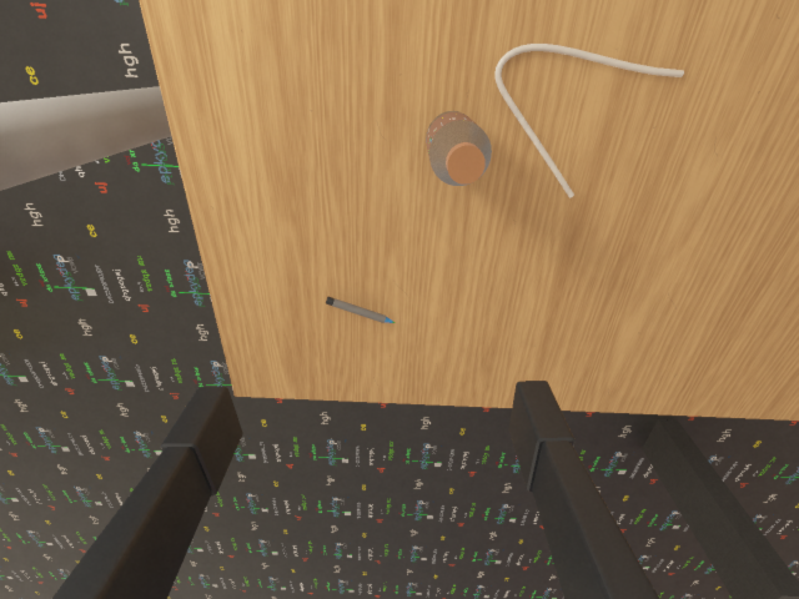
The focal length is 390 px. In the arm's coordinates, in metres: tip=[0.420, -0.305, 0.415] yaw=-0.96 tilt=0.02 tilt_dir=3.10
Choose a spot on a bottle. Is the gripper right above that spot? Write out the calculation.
Bottle: pixel (457, 149)
Where the gripper would land: (398, 151)
Offset right in the picture ≈ 0.050 m
Offset up in the picture ≈ 0.024 m
Picture right, in the arm's axes = (cos(yaw), sin(yaw)) = (cos(-0.96), sin(-0.96)) = (0.574, -0.819)
Picture up, in the arm's axes = (-sin(yaw), cos(yaw)) = (0.819, 0.574)
Move = offset right × picture right + offset up × picture up = 0.050 × (0.574, -0.819) + 0.024 × (0.819, 0.574) = (0.048, -0.027) m
New position = tip + move = (0.420, -0.305) + (0.048, -0.027) = (0.468, -0.332) m
Length of the move = √(0.048² + (-0.027)²) = 0.055 m
Lined up (within 0.02 m)? 0.055 ≥ 0.02, so no
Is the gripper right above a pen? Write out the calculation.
Pen: pixel (358, 310)
Where the gripper would land: (398, 151)
Offset right in the picture ≈ -0.058 m
Offset up in the picture ≈ -0.198 m
Picture right, in the arm's axes = (cos(yaw), sin(yaw)) = (cos(-0.96), sin(-0.96)) = (0.574, -0.819)
Picture up, in the arm's axes = (-sin(yaw), cos(yaw)) = (0.819, 0.574)
Move = offset right × picture right + offset up × picture up = -0.058 × (0.574, -0.819) + (-0.198) × (0.819, 0.574) = (-0.195, -0.066) m
New position = tip + move = (0.420, -0.305) + (-0.195, -0.066) = (0.225, -0.371) m
Length of the move = √((-0.195)² + (-0.066)²) = 0.206 m
Lined up (within 0.02 m)? 0.206 ≥ 0.02, so no
